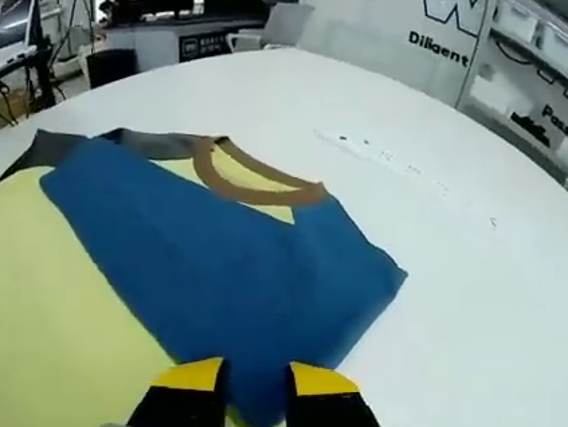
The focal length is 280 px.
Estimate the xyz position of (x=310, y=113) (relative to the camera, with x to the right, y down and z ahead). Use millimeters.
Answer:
(44, -154, 416)

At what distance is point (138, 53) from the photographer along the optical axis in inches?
72.70

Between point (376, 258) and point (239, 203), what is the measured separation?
0.385 ft

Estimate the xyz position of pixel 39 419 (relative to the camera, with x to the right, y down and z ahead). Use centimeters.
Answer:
(-13.3, 11.4, 8.0)

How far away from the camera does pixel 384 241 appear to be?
23.2cm

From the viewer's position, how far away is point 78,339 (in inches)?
4.93

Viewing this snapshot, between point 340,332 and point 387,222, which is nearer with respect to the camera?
point 340,332

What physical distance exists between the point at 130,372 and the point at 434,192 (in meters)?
0.344

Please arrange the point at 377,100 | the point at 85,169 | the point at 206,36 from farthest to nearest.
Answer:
the point at 206,36 > the point at 377,100 > the point at 85,169

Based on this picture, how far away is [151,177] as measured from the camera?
0.235m

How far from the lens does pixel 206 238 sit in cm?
19.7

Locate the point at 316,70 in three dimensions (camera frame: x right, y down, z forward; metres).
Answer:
(0.092, -0.373, 0.673)

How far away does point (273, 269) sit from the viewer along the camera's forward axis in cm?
18.6

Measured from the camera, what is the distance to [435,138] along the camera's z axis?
0.452 m

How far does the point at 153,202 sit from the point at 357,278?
169 mm

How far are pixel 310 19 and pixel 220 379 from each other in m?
2.201

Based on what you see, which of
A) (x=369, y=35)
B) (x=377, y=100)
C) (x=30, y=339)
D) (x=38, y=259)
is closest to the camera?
(x=30, y=339)

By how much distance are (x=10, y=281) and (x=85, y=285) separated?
7.4 centimetres

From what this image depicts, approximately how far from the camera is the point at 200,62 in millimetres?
613

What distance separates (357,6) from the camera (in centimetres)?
188.9

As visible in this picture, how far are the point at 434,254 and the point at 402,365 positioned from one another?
115mm

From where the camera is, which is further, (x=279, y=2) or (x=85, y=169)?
(x=279, y=2)

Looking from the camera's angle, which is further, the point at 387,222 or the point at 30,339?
the point at 387,222
